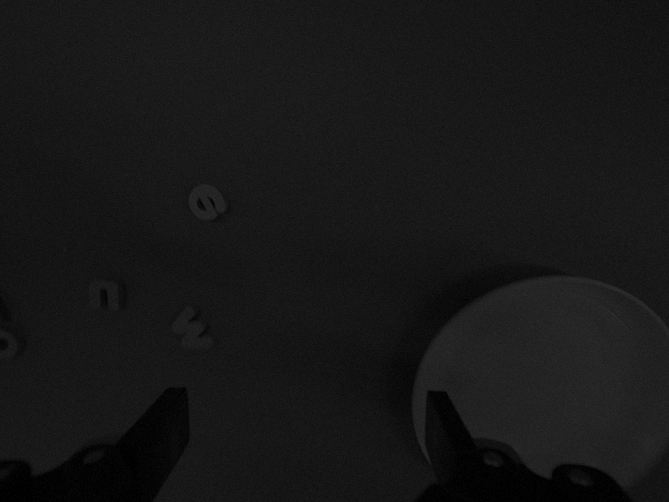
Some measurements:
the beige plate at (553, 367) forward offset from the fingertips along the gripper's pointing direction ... 15 centimeters.
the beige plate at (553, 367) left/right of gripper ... Right.
